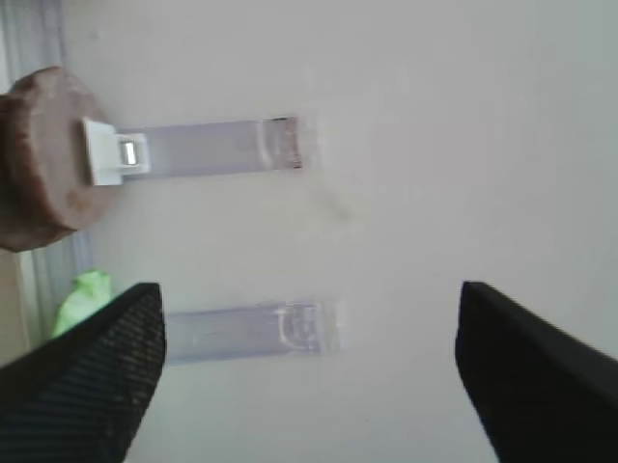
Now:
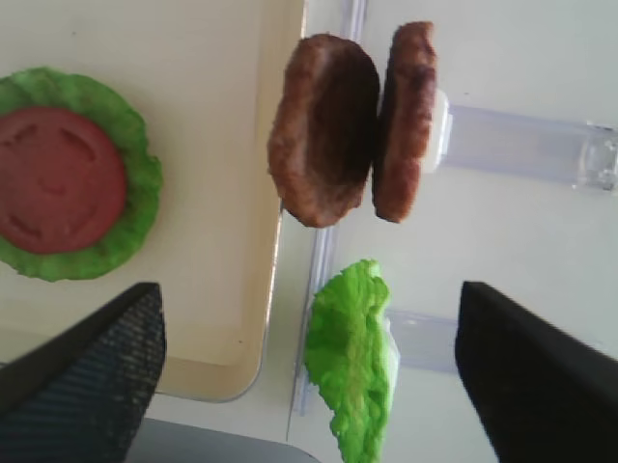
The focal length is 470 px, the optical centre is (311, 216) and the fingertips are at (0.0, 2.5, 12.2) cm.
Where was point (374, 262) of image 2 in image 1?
[104, 274]
